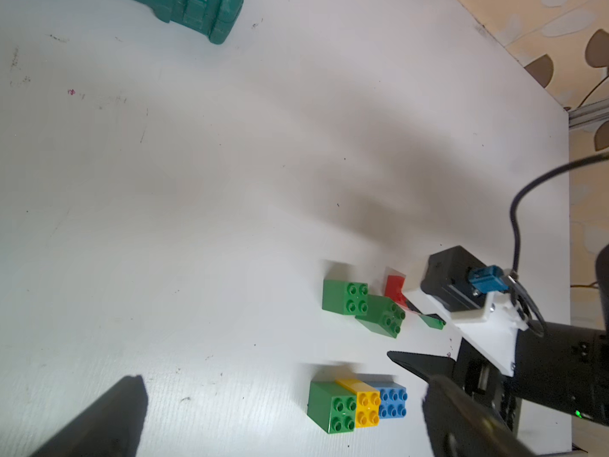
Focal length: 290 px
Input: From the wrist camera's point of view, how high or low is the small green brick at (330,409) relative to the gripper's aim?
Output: Down by 17.6 centimetres
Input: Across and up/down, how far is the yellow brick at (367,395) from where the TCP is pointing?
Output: Right by 8.4 centimetres, then down by 18.3 centimetres
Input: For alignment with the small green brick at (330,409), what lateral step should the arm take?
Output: Right by 4.3 centimetres
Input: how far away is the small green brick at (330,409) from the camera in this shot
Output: ~27.0 centimetres
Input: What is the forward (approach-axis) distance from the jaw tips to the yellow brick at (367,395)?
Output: ~12.6 centimetres
